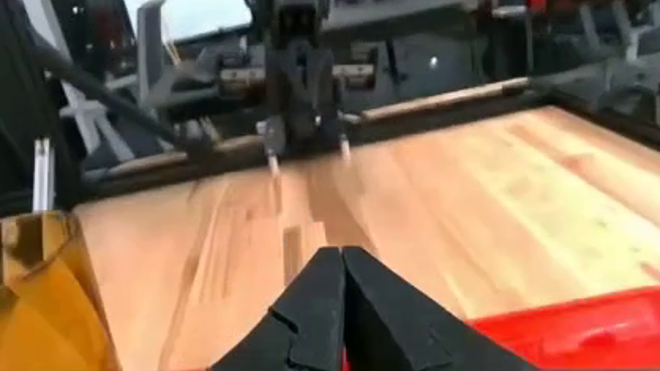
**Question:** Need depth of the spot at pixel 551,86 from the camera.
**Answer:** Around 82.6 centimetres

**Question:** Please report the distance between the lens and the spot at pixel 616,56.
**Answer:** Around 377.3 centimetres

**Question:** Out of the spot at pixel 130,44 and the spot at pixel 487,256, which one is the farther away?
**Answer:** The spot at pixel 130,44

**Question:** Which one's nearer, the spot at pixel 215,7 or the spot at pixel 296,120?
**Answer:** The spot at pixel 296,120

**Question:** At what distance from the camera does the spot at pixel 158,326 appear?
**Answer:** Around 43.1 centimetres

